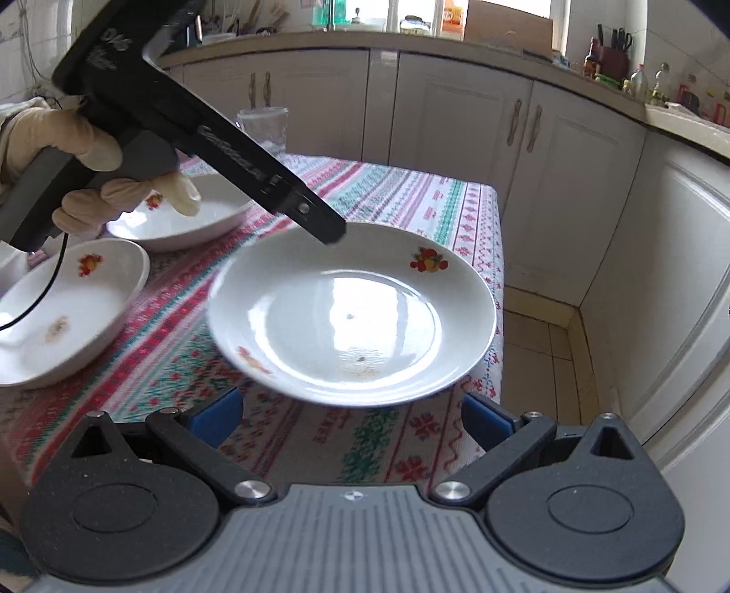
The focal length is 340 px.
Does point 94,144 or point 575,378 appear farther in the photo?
point 575,378

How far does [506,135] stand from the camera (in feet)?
2.635

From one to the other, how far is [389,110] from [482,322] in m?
0.913

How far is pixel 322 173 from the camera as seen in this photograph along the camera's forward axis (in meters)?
0.488

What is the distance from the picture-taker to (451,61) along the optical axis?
71.8 cm

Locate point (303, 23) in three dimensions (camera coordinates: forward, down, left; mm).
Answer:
(1109, -1308, 228)

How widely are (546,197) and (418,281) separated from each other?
86.1cm

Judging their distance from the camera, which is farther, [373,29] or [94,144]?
[373,29]

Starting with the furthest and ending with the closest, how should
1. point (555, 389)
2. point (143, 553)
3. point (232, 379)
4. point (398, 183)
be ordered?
point (555, 389) > point (398, 183) > point (232, 379) > point (143, 553)

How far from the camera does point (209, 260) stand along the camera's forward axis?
29.1cm

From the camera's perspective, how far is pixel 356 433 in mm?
170

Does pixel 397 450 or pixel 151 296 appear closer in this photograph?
pixel 397 450

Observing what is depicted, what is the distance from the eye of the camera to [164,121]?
4.13 inches

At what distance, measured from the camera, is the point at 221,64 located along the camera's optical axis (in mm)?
900

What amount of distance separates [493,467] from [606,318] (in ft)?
3.397

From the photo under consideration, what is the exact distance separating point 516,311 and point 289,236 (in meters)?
1.083

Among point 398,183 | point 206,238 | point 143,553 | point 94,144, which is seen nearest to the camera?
point 143,553

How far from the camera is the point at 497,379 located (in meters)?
0.204

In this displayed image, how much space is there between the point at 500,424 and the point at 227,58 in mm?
1305

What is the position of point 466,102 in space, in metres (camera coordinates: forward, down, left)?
(0.785, -0.593, -0.317)

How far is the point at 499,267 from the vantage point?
1.011ft

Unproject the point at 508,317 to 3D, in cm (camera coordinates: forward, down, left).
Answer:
(111.9, 1.5, -54.7)

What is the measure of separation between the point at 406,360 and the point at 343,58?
0.996 meters
